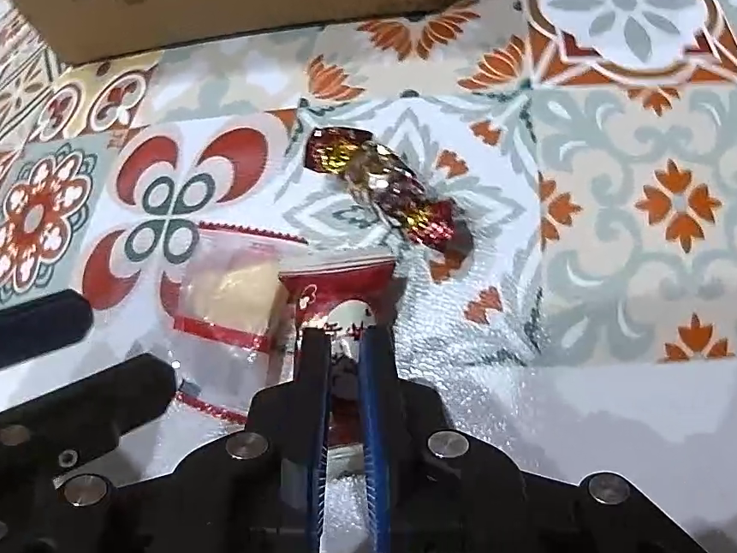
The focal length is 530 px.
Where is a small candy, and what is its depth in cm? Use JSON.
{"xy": [371, 169], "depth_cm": 15.8}
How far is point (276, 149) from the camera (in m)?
0.200
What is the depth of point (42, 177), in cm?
24.5
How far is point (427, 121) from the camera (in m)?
0.185
